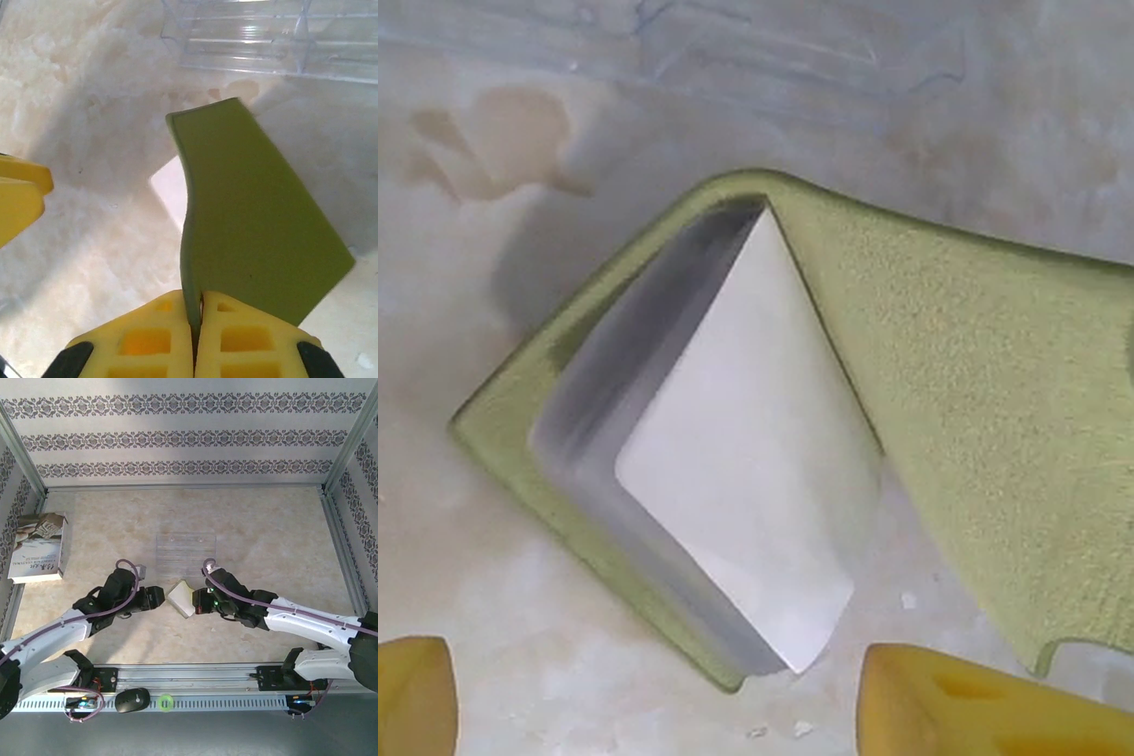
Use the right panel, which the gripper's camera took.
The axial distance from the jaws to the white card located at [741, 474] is 0.07 metres.
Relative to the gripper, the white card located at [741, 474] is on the right.
